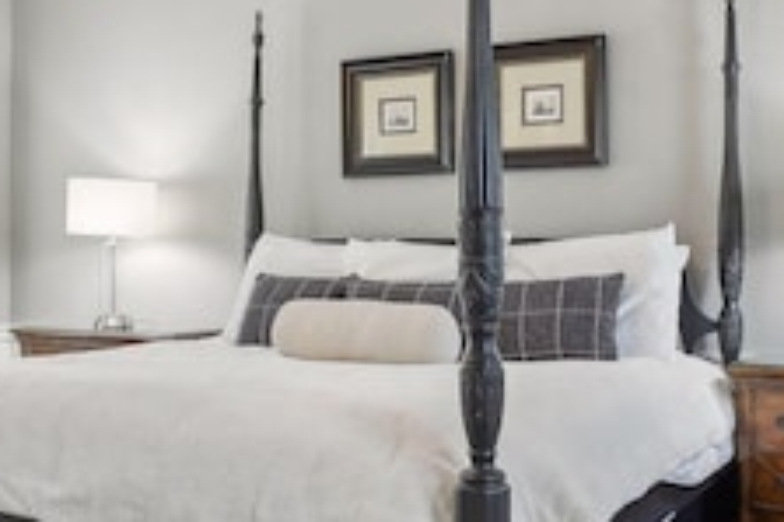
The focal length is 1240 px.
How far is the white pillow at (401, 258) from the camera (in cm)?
452.0
